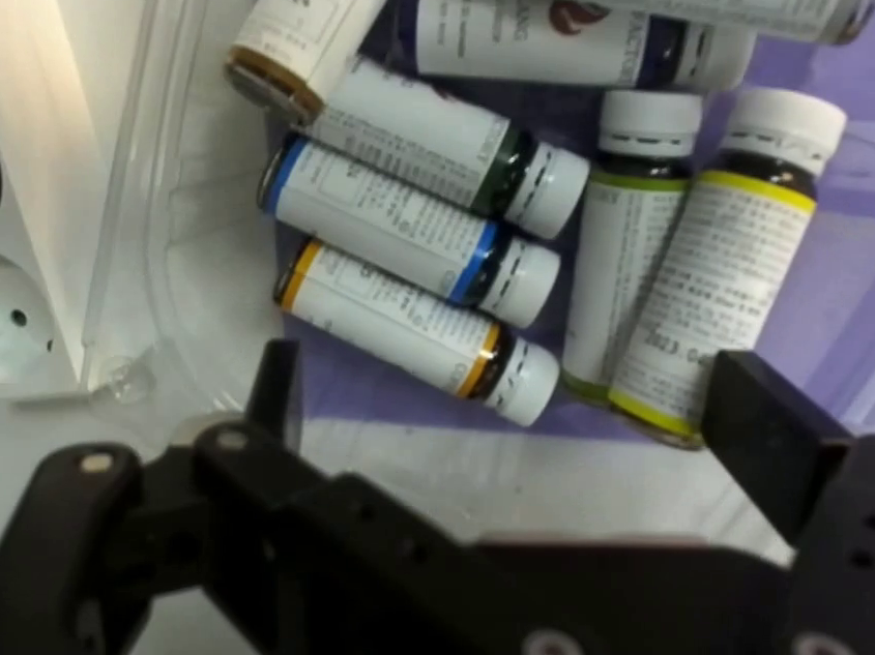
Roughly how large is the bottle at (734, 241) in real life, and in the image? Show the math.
Actual size ~ 7.8 cm
Edge pixels: (653, 433), (798, 93)
Size in pixels = sqrt((798 - 653)**2 + (433 - 93)**2) = 370 px
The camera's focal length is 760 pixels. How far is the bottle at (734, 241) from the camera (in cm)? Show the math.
Depth = focal length * actual size / size in pixels = 760 * 7.8 / 370 = 16.0 cm
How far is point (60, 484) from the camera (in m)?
0.10
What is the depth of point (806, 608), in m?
0.07
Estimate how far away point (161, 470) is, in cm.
11.5
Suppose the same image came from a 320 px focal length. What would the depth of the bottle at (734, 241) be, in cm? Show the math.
Depth = focal length * actual size / size in pixels = 320 * 7.8 / 370 = 6.7 cm
